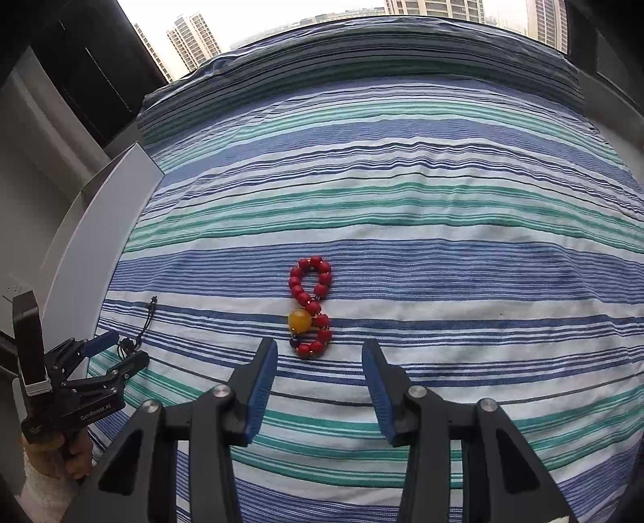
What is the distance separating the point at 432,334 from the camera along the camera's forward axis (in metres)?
0.148

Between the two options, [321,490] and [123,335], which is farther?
[123,335]

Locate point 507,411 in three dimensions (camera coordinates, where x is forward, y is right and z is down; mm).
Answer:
(107, 122, 87)

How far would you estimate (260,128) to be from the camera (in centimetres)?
34.8

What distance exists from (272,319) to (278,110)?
1.244ft

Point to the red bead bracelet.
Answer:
[310, 305]

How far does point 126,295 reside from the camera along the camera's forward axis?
0.256m

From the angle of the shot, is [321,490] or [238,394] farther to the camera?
[321,490]

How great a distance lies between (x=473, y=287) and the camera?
0.500ft

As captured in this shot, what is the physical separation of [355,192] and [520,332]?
185mm

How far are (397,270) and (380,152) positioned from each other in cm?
14.6

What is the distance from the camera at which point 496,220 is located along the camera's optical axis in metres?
0.168

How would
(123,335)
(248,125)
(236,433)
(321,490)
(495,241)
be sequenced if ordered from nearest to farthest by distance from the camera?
(236,433) < (321,490) < (495,241) < (123,335) < (248,125)

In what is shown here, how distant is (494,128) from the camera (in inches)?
8.62

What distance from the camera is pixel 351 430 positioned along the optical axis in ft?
0.438

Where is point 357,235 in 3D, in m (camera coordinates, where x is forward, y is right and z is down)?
(0.197, 0.031, -0.034)

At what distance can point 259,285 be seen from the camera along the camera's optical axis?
203 millimetres

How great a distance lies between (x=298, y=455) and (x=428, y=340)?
4.55 inches
